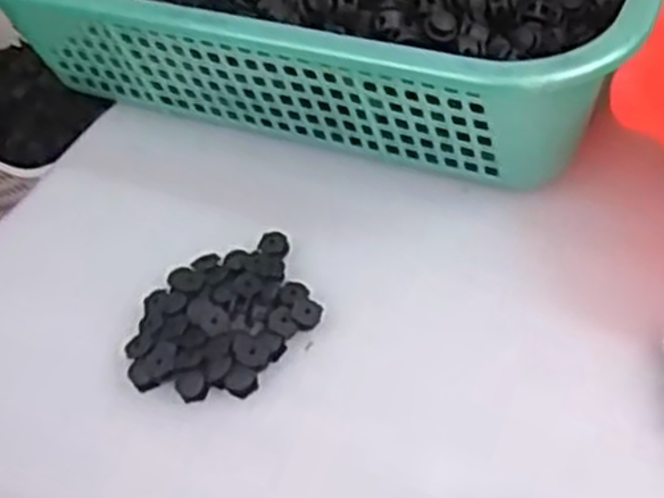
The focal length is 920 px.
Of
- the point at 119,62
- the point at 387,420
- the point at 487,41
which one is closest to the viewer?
the point at 387,420

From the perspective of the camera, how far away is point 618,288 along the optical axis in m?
0.410

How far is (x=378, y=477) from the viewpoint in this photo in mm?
421

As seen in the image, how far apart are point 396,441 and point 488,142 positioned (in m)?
0.144

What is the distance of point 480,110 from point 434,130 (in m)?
0.034

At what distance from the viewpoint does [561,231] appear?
440 mm

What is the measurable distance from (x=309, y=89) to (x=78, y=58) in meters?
0.155

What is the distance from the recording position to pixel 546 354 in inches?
15.88

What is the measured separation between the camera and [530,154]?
432 mm

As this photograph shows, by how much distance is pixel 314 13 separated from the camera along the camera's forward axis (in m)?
0.484

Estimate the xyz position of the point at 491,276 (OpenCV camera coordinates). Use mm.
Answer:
(76, 13, 433)

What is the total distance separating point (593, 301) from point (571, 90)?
0.323ft

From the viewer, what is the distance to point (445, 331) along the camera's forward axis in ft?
1.379

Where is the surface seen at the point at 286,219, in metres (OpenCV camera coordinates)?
(-0.022, -0.015, 0.477)

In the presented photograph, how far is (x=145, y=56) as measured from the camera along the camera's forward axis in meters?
0.506

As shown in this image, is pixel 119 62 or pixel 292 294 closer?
pixel 292 294

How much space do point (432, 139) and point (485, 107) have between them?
0.143 feet

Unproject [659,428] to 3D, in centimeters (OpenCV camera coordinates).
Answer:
(13.4, 7.4, 36.8)

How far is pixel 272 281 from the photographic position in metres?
0.442

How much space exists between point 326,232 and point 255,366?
8.4cm

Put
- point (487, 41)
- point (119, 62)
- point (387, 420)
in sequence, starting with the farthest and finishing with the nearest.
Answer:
point (119, 62), point (487, 41), point (387, 420)
